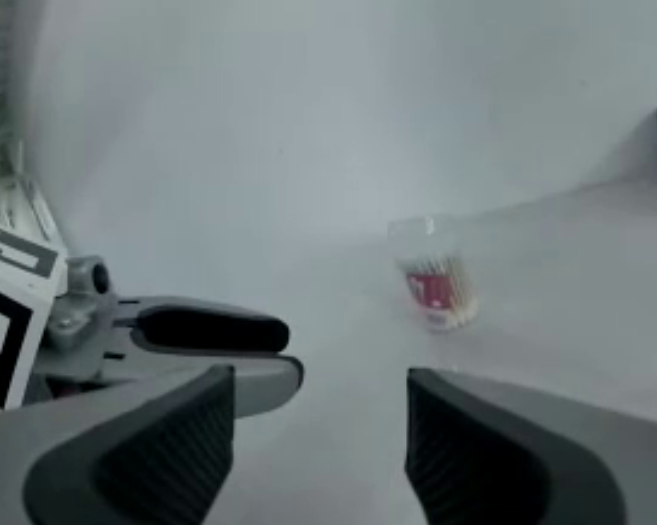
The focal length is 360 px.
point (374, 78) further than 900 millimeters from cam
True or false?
false
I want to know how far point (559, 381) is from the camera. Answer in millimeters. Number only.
201
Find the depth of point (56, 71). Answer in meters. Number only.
1.244
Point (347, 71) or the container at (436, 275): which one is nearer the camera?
container at (436, 275)
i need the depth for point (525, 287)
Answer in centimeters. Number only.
30.4
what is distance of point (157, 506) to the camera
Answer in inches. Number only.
3.0
